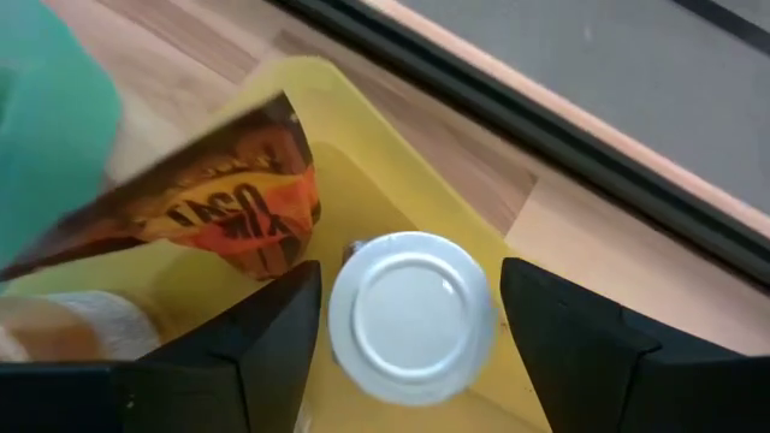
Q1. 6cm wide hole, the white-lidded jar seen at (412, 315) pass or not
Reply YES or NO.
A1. YES

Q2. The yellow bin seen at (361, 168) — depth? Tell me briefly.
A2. Looks like 22.0cm.

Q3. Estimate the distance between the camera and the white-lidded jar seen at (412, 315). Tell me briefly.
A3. Roughly 10.3cm from the viewpoint.

